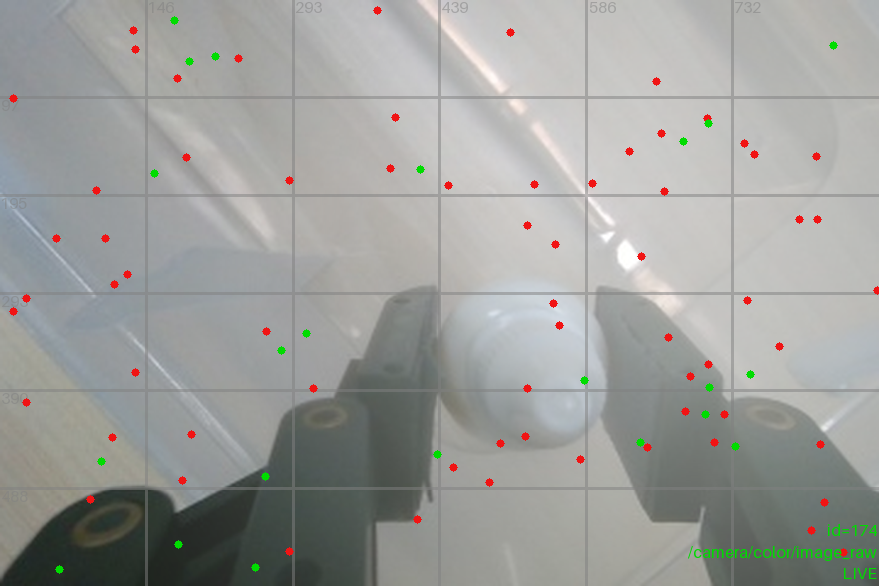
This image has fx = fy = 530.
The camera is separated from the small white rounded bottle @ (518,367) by 7.7 cm.
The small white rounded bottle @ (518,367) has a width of 2.7 cm.
